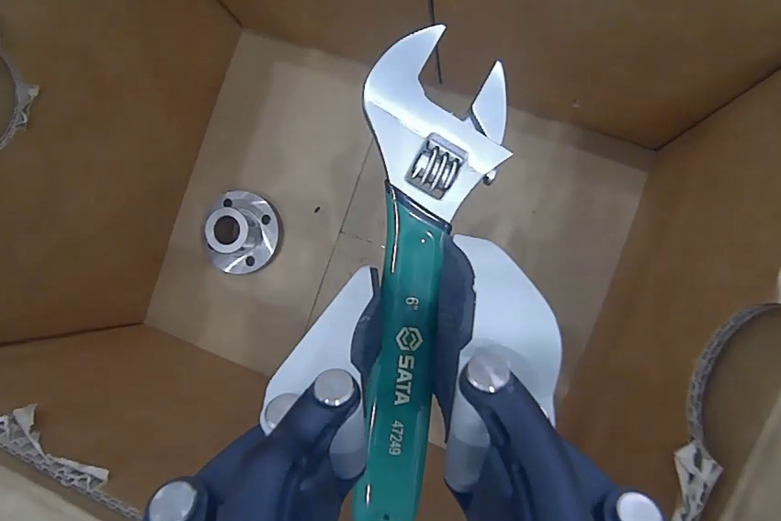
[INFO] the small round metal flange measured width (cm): 4.9
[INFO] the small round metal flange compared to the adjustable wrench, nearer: adjustable wrench
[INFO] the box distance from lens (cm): 16.1
